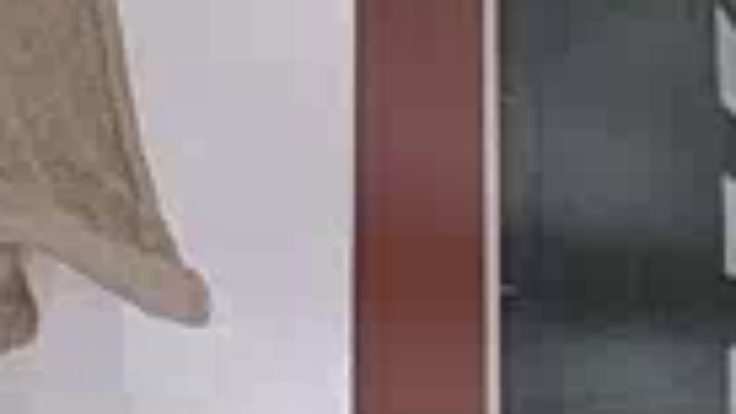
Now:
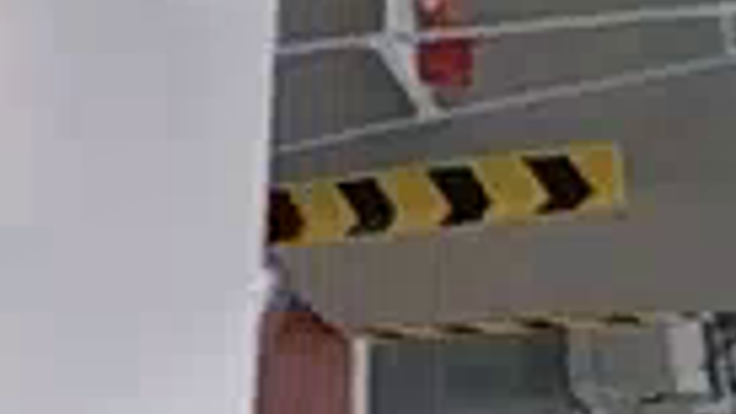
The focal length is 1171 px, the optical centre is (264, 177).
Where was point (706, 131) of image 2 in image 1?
out of view
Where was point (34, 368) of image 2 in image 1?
out of view
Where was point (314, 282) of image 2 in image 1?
out of view
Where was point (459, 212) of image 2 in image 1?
out of view
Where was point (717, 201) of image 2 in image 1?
out of view
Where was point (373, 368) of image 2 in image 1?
out of view
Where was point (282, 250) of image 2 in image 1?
out of view
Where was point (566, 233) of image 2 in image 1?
out of view
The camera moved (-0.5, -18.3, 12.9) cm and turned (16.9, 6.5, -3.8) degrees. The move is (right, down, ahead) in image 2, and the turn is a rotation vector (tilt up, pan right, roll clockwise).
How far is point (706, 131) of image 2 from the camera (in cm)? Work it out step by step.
In image 1: out of view, so can't triangulate
Depth by eye ≈ 208.7 cm
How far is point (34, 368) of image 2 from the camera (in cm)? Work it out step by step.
In image 1: out of view, so can't triangulate
Depth by eye ≈ 34.8 cm
